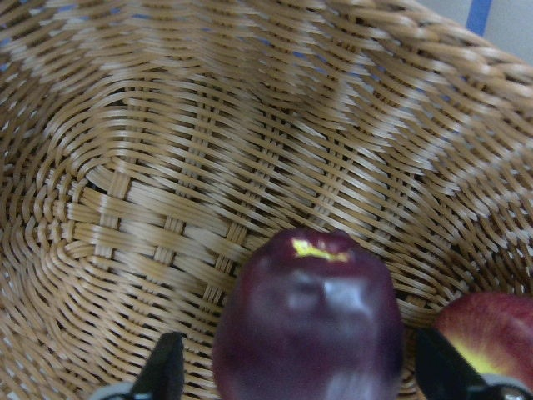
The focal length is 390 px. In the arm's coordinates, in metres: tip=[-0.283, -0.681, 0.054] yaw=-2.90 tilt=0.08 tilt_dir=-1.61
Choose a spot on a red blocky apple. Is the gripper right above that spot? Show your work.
Red blocky apple: at (487, 325)
Spot straight below the gripper: (296, 339)
Error right in the image ≈ 0.078 m
Error up in the image ≈ 0.004 m
Image right, in the arm's axes = (cos(yaw), sin(yaw)) = (cos(-2.90), sin(-2.90)) = (-0.971, -0.239)
Image up, in the arm's axes = (-sin(yaw), cos(yaw)) = (0.239, -0.971)
Move = error right × image right + error up × image up = 0.078 × (-0.971, -0.239) + 0.004 × (0.239, -0.971) = (-0.075, -0.023) m
Target = tip + move = (-0.283, -0.681) + (-0.075, -0.023) = (-0.358, -0.704) m
Length of the move = √((-0.075)² + (-0.023)²) = 0.078 m
Lined up (within 0.02 m)? 0.078 ≥ 0.02, so no
